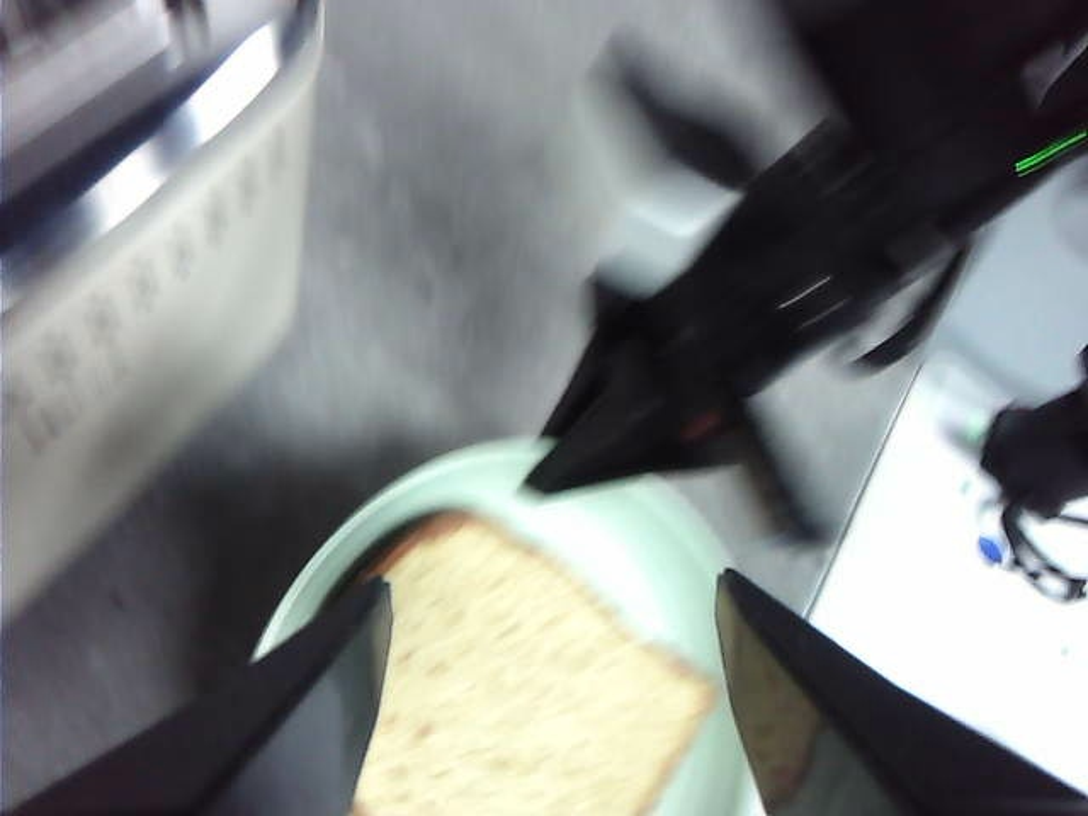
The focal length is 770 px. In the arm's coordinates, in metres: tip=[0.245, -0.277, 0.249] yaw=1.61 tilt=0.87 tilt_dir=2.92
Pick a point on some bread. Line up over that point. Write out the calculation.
Bread: at (527, 682)
Spot straight below the gripper: (441, 691)
Offset right in the picture ~ 0.027 m
Offset up in the picture ~ 0.004 m
Picture right, in the arm's axes = (cos(yaw), sin(yaw)) = (cos(1.61), sin(1.61)) = (-0.039, 0.999)
Picture up, in the arm's axes = (-sin(yaw), cos(yaw)) = (-0.999, -0.039)
Move = offset right * picture right + offset up * picture up = 0.027 * (-0.039, 0.999) + 0.004 * (-0.999, -0.039) = (-0.005, 0.027) m
Target = tip + move = (0.245, -0.277) + (-0.005, 0.027) = (0.240, -0.250) m
Distance to move = sqrt((-0.005)**2 + 0.027**2) = 0.027 m
Lined up already (within 0.02 m)? 0.027 >= 0.02, so no
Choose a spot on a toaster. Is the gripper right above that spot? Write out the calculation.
Toaster: at (138, 340)
Spot straight below the gripper: (441, 691)
Offset right in the picture ~ -0.095 m
Offset up in the picture ~ 0.086 m
Picture right, in the arm's axes = (cos(yaw), sin(yaw)) = (cos(1.61), sin(1.61)) = (-0.039, 0.999)
Picture up, in the arm's axes = (-sin(yaw), cos(yaw)) = (-0.999, -0.039)
Move = offset right * picture right + offset up * picture up = -0.095 * (-0.039, 0.999) + 0.086 * (-0.999, -0.039) = (-0.082, -0.098) m
Target = tip + move = (0.245, -0.277) + (-0.082, -0.098) = (0.163, -0.375) m
Distance to move = sqrt((-0.082)**2 + (-0.098)**2) = 0.128 m
Lined up (within 0.02 m)? 0.128 >= 0.02, so no
